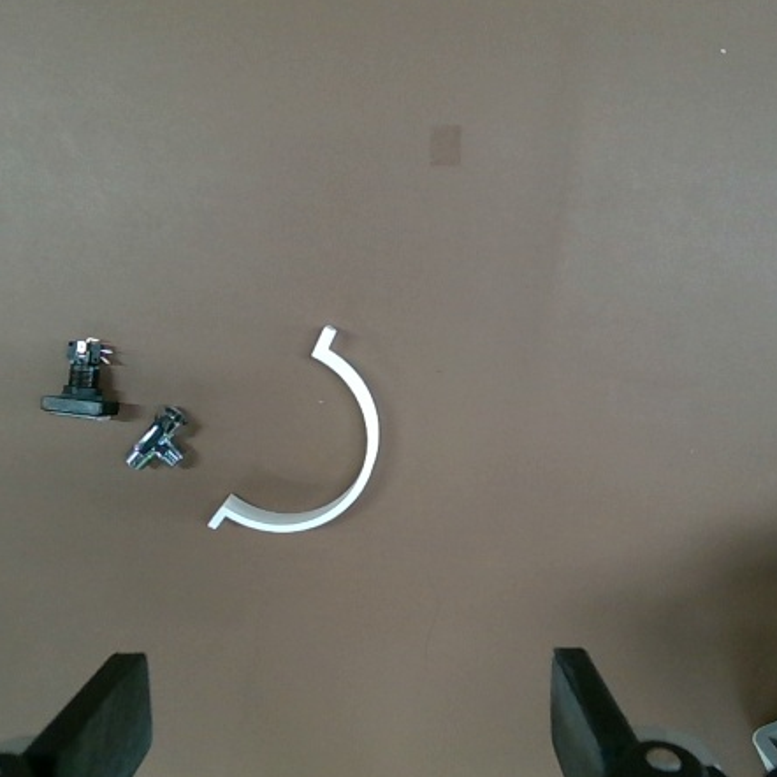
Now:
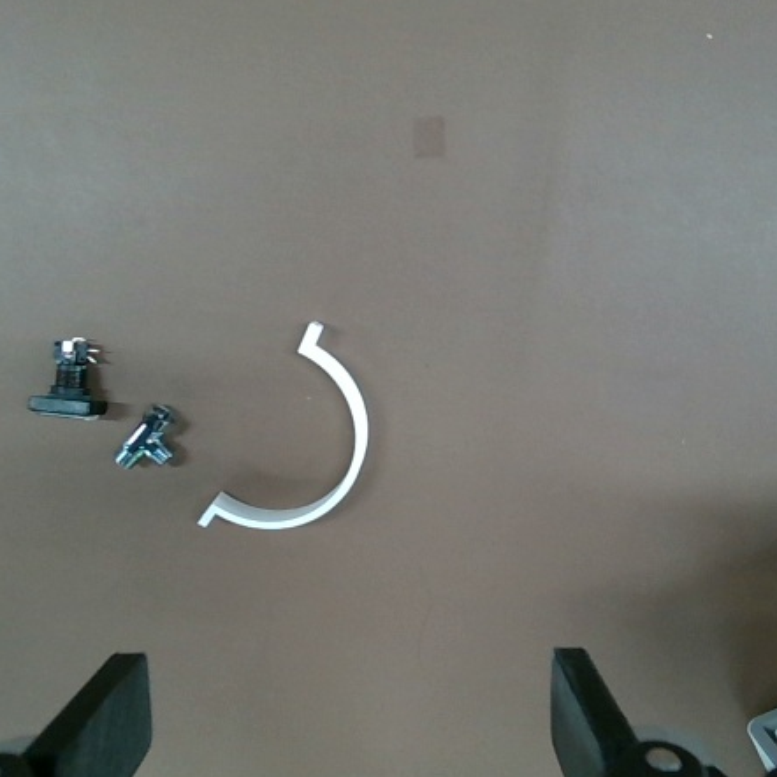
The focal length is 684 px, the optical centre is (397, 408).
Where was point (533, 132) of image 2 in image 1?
[548, 142]
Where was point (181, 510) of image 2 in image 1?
[191, 512]
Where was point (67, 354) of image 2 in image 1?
[81, 354]
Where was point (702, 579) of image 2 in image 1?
[709, 588]
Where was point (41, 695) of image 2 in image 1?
[45, 697]
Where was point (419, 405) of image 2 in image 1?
[430, 410]
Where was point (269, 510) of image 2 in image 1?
[279, 513]
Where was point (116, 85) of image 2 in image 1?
[136, 88]
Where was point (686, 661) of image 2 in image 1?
[693, 670]
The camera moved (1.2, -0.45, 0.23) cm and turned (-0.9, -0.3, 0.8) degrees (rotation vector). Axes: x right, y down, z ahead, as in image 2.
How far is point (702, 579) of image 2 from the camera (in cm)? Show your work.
In image 1: (709, 588)
Lens distortion: small
Without the rotation = (709, 588) rotated by (0.9, 0.3, -0.8) degrees = (715, 573)
Disparity in x = 715 - 702 = 13 px
Pixels from centre = 715 - 397 = 318 px
Depth = (focal length × move right - pixels from centre × move ahead) / disparity = (684 × 1.2 - 318 × 0.23) / 13 = (820.8 - 73.14) / 13 = 747.66 / 13 = 57.5 cm
